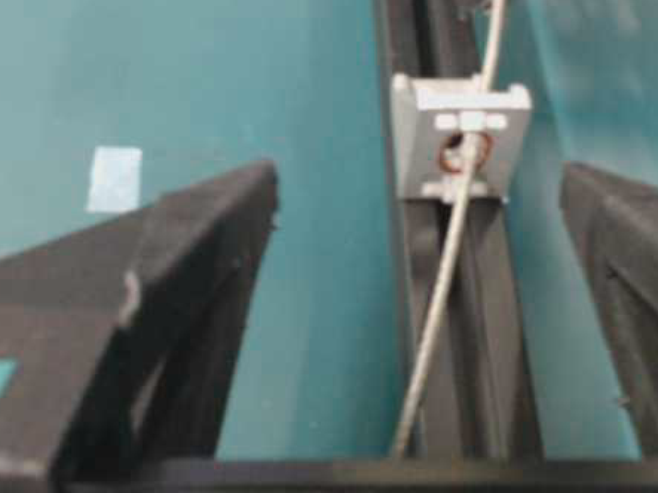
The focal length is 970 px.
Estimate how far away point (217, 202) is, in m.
0.12
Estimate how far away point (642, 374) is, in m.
0.13
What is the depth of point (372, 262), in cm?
22.0
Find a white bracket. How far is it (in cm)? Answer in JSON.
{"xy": [431, 110], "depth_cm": 16.3}
